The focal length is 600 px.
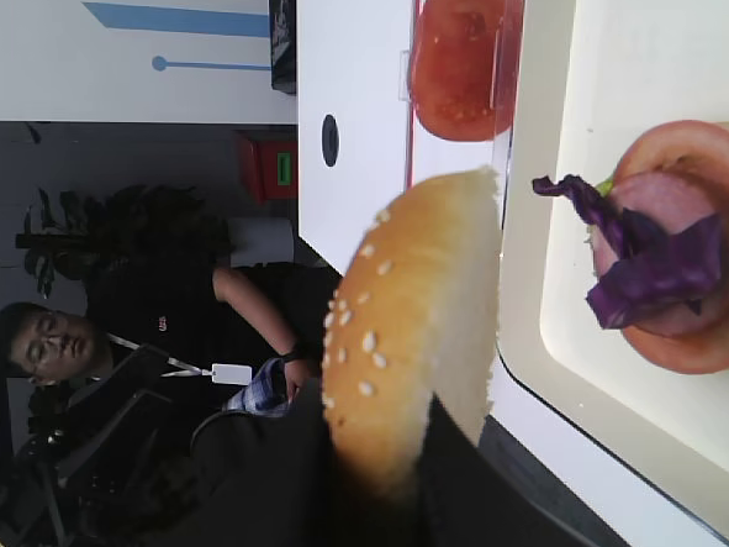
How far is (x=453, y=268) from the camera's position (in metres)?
0.096

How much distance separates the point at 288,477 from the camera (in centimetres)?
8.3

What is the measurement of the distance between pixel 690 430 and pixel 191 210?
3298mm

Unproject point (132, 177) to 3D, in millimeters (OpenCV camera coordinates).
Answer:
(-1287, -535, 3363)

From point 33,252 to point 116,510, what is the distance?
11.033ft

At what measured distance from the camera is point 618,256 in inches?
8.73

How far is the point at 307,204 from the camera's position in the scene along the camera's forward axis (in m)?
0.795

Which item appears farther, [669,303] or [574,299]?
[574,299]

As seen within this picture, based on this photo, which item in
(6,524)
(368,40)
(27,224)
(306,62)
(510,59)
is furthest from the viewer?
(27,224)

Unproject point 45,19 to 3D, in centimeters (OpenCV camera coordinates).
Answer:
(-70.4, -56.1, 133.4)

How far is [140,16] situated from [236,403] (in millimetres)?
990

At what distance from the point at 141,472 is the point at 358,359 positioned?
1.175 feet

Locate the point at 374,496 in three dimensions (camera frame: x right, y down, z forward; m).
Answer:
(0.001, 0.032, 0.089)

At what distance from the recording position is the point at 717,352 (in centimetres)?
21.1

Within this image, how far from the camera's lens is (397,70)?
19.65 inches

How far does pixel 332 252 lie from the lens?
708mm

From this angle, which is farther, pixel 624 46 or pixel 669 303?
pixel 624 46

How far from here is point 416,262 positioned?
9.4cm

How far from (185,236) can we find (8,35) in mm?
2068

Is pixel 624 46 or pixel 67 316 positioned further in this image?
pixel 67 316

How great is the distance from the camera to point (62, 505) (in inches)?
14.97

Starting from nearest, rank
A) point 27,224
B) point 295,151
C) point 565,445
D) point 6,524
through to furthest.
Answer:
point 565,445 → point 6,524 → point 295,151 → point 27,224

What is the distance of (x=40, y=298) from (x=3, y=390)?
559mm
